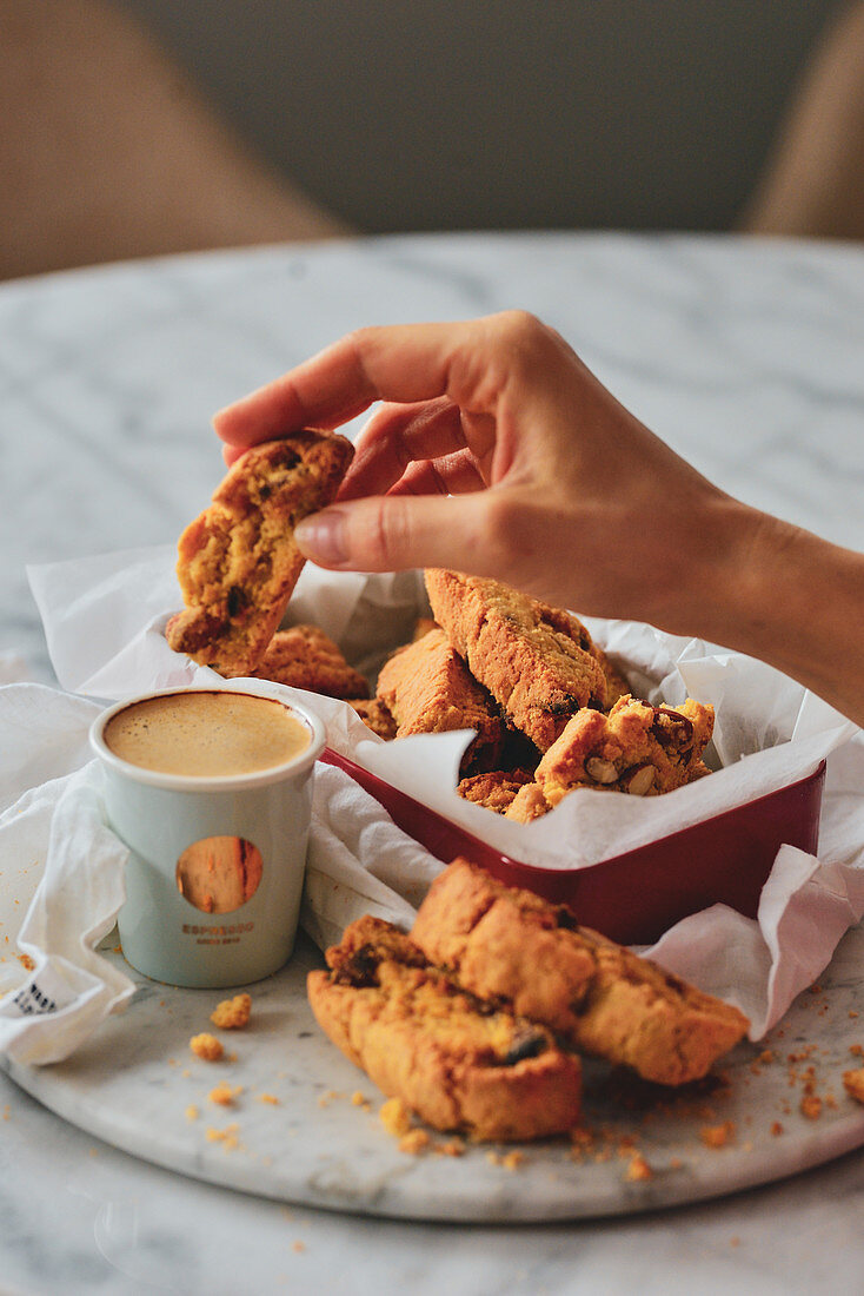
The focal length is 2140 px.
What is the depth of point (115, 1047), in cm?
58.7
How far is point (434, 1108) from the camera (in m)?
0.546
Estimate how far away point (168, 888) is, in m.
0.606
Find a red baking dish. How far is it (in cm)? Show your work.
Position in the image: (644, 868)
Edges: (325, 760), (815, 853)
Apparent size = √((815 - 325)² + (853 - 760)²) = 499 px
Actual size ≈ 14.5 cm
Depth = focal length · actual size / apparent size = 2140 · 14.5 / 499 = 62.2 cm
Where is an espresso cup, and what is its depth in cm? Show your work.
Position in the image: (210, 828)
Edges: (207, 688), (210, 986)
Apparent size = √((210 - 207)² + (986 - 688)²) = 298 px
Actual size ≈ 8.5 cm
Depth = focal length · actual size / apparent size = 2140 · 8.5 / 298 = 61.0 cm
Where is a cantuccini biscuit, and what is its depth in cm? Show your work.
Position in the image: (571, 979)
Edges: (424, 901), (719, 1053)
Apparent size = √((719 - 424)² + (1053 - 901)²) = 332 px
Actual size ≈ 8.6 cm
Depth = focal length · actual size / apparent size = 2140 · 8.6 / 332 = 55.4 cm
